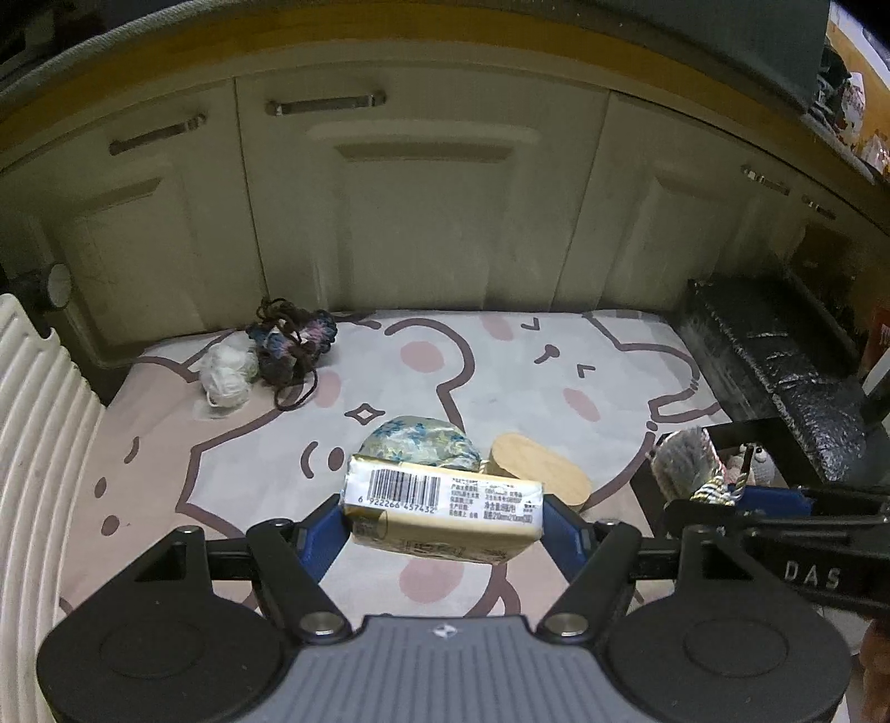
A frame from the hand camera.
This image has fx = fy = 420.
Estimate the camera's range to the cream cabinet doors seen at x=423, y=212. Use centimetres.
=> The depth is 39 cm.
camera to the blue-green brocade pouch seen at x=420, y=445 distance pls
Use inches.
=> I'd estimate 13 in.
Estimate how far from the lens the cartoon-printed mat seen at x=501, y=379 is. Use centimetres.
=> Roughly 43 cm.
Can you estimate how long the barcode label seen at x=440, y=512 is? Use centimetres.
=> I'd guess 7 cm.
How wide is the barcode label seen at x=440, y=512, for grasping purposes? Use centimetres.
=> It measures about 2 cm.
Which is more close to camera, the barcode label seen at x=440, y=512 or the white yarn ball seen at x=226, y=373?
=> The barcode label, I think.
